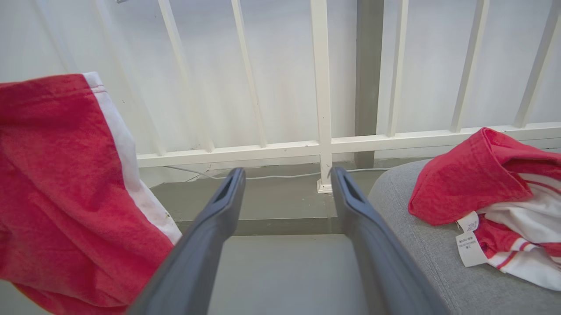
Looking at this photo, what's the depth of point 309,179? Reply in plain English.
Seen from the camera, point 309,179 lies at a depth of 85.2 centimeters.

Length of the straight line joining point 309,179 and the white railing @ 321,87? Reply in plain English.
Straight-line distance, point 309,179 to the white railing @ 321,87: 37.4 centimeters.

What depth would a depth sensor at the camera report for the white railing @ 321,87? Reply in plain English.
In this image, the depth of the white railing @ 321,87 is roughly 61.3 centimeters.

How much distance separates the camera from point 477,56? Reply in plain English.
As far as I can tell, point 477,56 is 53.9 centimeters from the camera.

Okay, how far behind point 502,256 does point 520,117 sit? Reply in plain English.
With point 502,256 set to zero depth, point 520,117 sits at 39.7 centimeters.

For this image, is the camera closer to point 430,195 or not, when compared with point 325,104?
Yes.

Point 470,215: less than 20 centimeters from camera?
No.

